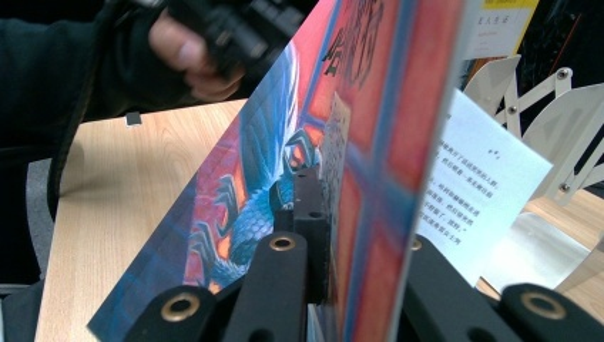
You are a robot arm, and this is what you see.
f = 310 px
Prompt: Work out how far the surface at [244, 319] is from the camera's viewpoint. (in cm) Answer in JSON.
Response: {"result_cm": 5.1}

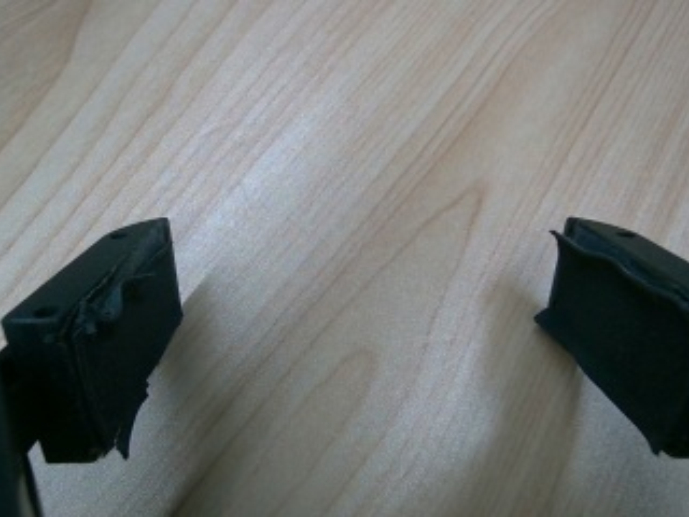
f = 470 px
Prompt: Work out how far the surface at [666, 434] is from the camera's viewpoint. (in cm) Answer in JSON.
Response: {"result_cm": 6.3}

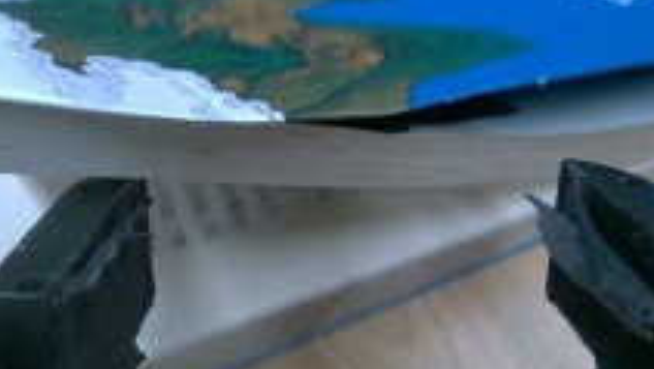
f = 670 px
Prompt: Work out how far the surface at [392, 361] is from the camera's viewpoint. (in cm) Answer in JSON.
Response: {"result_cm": 14.3}

